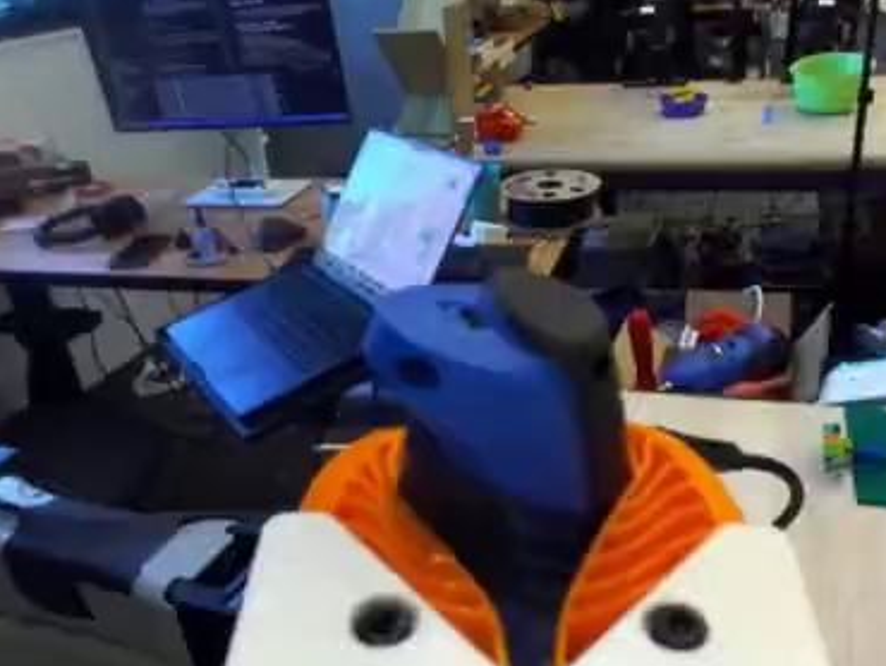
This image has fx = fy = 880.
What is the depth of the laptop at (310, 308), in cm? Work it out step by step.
True size: about 41.8 cm
Edge pixels: (214, 402), (464, 161)
Apparent size = sqrt((464 - 214)^2 + (402 - 161)^2) = 347 px
Depth = focal length * true size / apparent size = 880 * 41.8 / 347 = 106.0 cm
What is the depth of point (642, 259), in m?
2.275
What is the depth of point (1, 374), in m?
2.376
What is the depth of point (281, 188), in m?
1.960
